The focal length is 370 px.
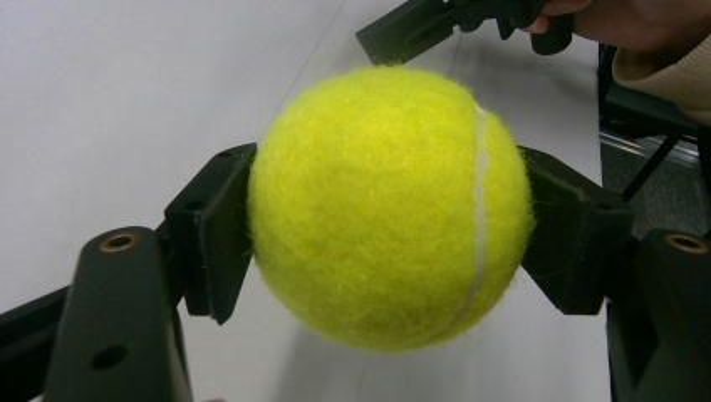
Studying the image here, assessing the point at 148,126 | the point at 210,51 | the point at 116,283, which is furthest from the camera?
the point at 210,51

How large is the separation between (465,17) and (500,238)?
0.431 feet

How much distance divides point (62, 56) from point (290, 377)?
0.750 feet

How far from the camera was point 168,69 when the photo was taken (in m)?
0.224

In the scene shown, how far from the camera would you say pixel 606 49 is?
272 mm

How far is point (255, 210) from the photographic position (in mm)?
76

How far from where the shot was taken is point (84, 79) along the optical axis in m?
0.210

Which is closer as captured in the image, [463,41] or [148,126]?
[148,126]

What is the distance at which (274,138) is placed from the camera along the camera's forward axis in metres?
0.072

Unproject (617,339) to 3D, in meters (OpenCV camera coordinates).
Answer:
(0.051, 0.027, 0.070)

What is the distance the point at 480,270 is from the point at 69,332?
0.064 metres

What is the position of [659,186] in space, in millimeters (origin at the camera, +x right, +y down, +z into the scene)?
(995, -47, 1179)

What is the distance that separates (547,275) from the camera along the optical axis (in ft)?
0.284

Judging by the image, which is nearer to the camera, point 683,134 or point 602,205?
point 602,205

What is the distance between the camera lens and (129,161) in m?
0.188

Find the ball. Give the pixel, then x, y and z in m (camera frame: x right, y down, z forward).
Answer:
(389, 205), at (0.005, 0.001, 0.058)

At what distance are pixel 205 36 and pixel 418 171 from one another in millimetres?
240

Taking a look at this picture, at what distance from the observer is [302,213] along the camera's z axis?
0.064 metres
